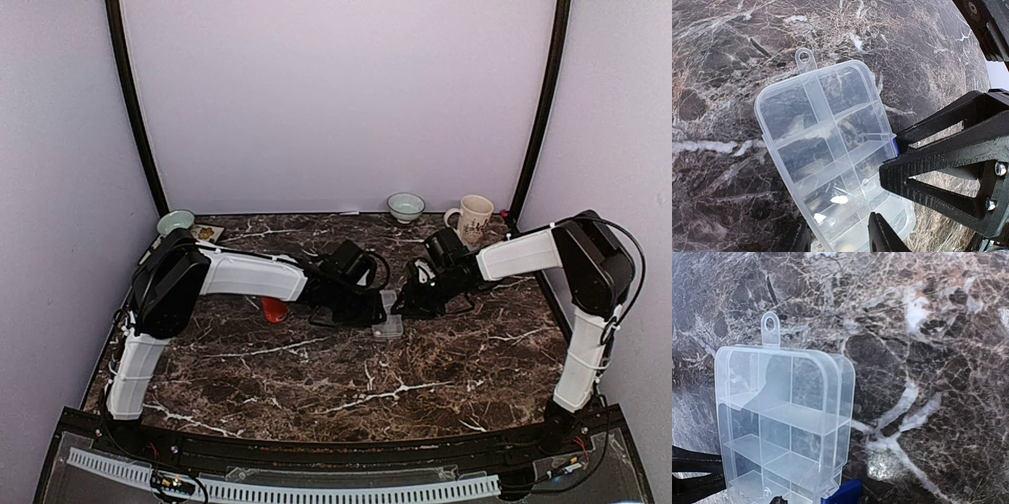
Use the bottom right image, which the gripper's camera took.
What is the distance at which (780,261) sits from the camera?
0.334 feet

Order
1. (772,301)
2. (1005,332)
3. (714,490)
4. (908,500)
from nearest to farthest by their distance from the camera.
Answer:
1. (1005,332)
2. (908,500)
3. (772,301)
4. (714,490)

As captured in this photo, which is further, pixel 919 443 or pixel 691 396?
pixel 691 396

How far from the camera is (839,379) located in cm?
8.6

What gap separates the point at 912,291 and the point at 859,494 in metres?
0.082

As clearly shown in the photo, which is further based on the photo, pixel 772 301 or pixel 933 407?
pixel 772 301

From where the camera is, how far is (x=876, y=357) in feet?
0.278

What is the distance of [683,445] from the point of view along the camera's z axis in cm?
19.5

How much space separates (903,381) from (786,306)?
0.201ft

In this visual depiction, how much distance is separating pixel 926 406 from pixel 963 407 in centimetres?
1.3

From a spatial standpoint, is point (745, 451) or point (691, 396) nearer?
point (745, 451)

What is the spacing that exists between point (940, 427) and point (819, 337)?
5.8 cm

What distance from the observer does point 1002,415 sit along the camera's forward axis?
64mm

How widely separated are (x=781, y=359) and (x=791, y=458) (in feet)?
0.147

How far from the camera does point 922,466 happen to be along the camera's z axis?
0.080m

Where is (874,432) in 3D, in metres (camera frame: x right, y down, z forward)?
(0.013, 0.021, 0.088)

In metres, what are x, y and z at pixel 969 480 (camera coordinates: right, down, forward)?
(0.047, 0.036, 0.071)

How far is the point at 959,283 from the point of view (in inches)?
2.60

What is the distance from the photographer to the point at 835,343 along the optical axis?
0.093m

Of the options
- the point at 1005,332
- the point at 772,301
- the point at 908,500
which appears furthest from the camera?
the point at 772,301

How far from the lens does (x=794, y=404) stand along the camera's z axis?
10.1 centimetres

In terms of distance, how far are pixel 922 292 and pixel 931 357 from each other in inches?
0.85

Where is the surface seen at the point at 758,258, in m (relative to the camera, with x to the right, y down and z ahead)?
(-0.042, -0.064, 0.109)
